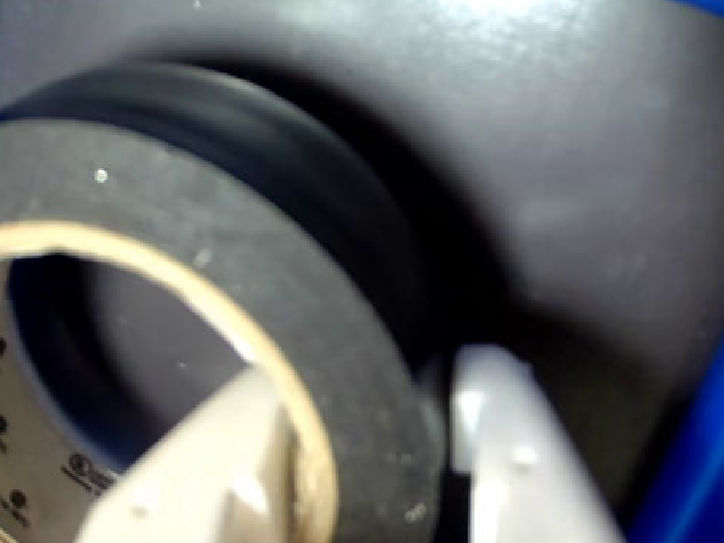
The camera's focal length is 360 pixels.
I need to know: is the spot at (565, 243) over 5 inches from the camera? no
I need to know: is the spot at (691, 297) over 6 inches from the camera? no
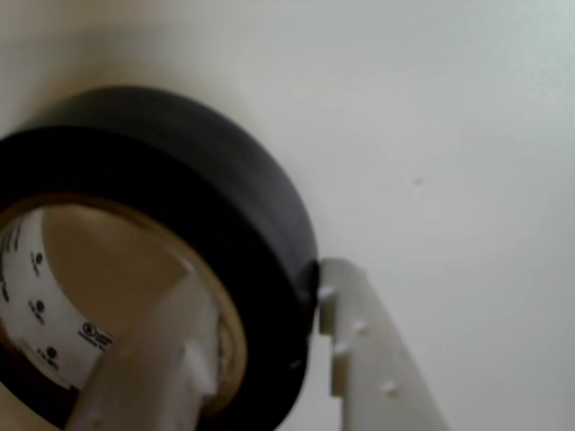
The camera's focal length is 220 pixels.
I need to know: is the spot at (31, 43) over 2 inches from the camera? yes
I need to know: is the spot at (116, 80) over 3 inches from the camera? yes
